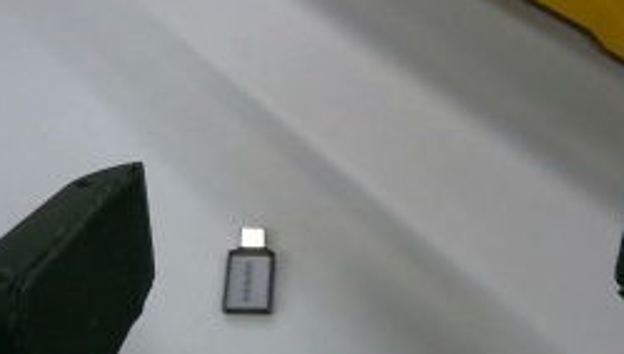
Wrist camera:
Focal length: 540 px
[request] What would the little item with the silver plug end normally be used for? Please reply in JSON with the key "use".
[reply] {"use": "connecting devices or cables that have different types of USB connector"}
[request] Can you tell how far point column 168, row 235 is from the camera? [inches] Format: JSON
[reply] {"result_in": 6.9}
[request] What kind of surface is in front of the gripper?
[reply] It is a smooth, plain, whitish-grey surface with soft shadows across it.
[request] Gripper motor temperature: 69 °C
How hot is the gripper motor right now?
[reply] The gripper motor is at 69 °C.
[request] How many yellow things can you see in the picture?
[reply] There is one yellow thing, partly visible in the top right corner.
